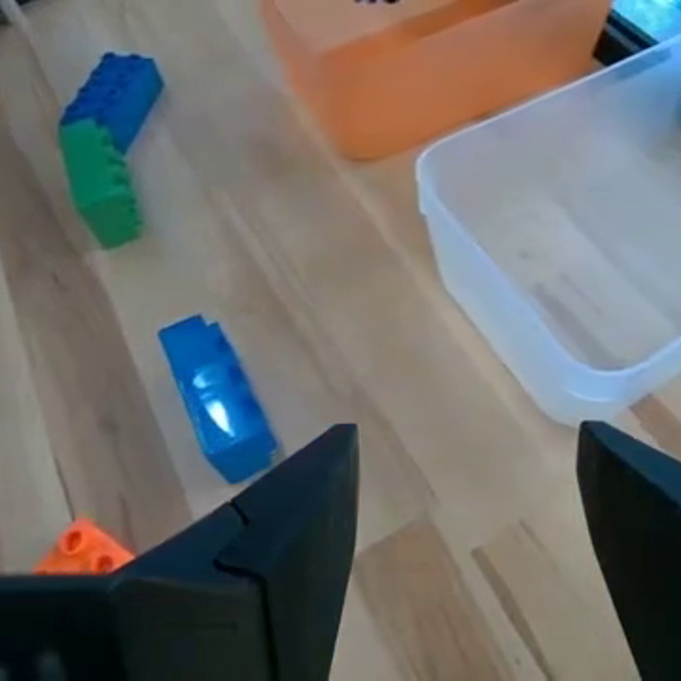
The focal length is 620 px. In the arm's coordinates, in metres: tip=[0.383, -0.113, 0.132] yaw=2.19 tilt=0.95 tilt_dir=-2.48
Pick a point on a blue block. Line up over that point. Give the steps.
Blue block: pixel (237, 437)
Where the gripper would land: (469, 602)
Error right in the image ≈ -0.085 m
Error up in the image ≈ 0.051 m
Image right, in the arm's axes = (cos(yaw), sin(yaw)) = (cos(2.19), sin(2.19)) = (-0.580, 0.814)
Image up, in the arm's axes = (-sin(yaw), cos(yaw)) = (-0.814, -0.580)
Move = error right × image right + error up × image up = -0.085 × (-0.580, 0.814) + 0.051 × (-0.814, -0.580) = (0.008, -0.099) m
New position = tip + move = (0.383, -0.113) + (0.008, -0.099) = (0.391, -0.212) m
Distance to move = √(0.008² + (-0.099)²) = 0.099 m
Lined up already (within 0.02 m)? 0.099 ≥ 0.02, so no
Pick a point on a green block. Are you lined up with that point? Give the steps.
Green block: pixel (97, 171)
Where the gripper would land: (469, 602)
Error right in the image ≈ -0.178 m
Error up in the image ≈ 0.193 m
Image right, in the arm's axes = (cos(yaw), sin(yaw)) = (cos(2.19), sin(2.19)) = (-0.580, 0.814)
Image up, in the arm's axes = (-sin(yaw), cos(yaw)) = (-0.814, -0.580)
Move = error right × image right + error up × image up = -0.178 × (-0.580, 0.814) + 0.193 × (-0.814, -0.580) = (-0.054, -0.257) m
New position = tip + move = (0.383, -0.113) + (-0.054, -0.257) = (0.329, -0.370) m
Distance to move = √((-0.054)² + (-0.257)²) = 0.263 m
Lined up (within 0.02 m)? 0.263 ≥ 0.02, so no
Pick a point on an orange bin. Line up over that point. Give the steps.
Orange bin: pixel (403, 67)
Where the gripper would land: (469, 602)
Error right in the image ≈ -0.024 m
Error up in the image ≈ 0.233 m
Image right, in the arm's axes = (cos(yaw), sin(yaw)) = (cos(2.19), sin(2.19)) = (-0.580, 0.814)
Image up, in the arm's axes = (-sin(yaw), cos(yaw)) = (-0.814, -0.580)
Move = error right × image right + error up × image up = -0.024 × (-0.580, 0.814) + 0.233 × (-0.814, -0.580) = (-0.176, -0.155) m
New position = tip + move = (0.383, -0.113) + (-0.176, -0.155) = (0.207, -0.268) m
Distance to move = √((-0.176)² + (-0.155)²) = 0.235 m
Lined up already (within 0.02 m)? 0.235 ≥ 0.02, so no
